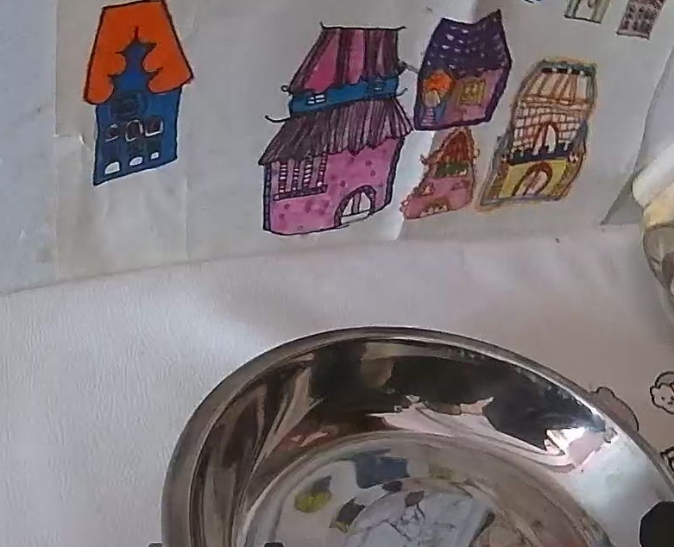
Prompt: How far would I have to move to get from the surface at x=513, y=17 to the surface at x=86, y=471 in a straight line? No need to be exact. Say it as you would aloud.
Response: Eleven inches.

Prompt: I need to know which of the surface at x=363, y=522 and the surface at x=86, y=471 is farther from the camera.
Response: The surface at x=86, y=471.

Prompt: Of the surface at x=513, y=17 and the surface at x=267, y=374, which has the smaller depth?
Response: The surface at x=267, y=374.

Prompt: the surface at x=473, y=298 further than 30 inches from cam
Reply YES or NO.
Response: NO.

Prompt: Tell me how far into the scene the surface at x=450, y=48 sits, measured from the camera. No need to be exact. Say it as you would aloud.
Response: Twelve inches.

